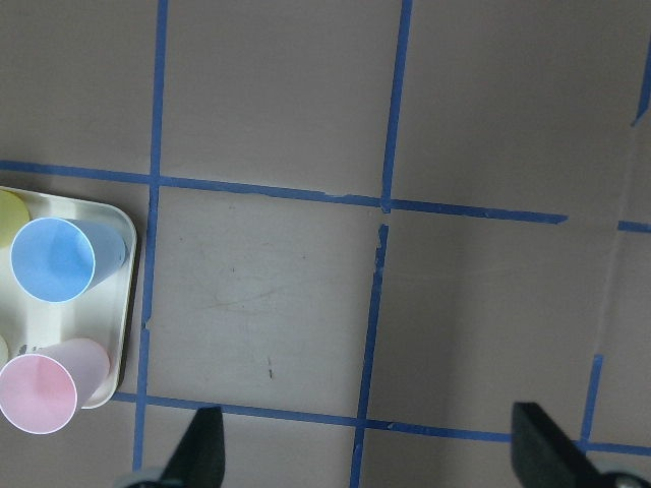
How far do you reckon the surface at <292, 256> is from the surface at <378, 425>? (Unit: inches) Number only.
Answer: 8.1
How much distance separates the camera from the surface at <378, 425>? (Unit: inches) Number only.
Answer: 20.2
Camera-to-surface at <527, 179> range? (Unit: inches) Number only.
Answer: 18.8
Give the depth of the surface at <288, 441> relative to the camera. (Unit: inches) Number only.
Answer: 20.4
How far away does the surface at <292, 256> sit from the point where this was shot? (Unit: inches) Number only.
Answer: 19.4
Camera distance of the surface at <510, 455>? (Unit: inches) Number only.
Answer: 20.2
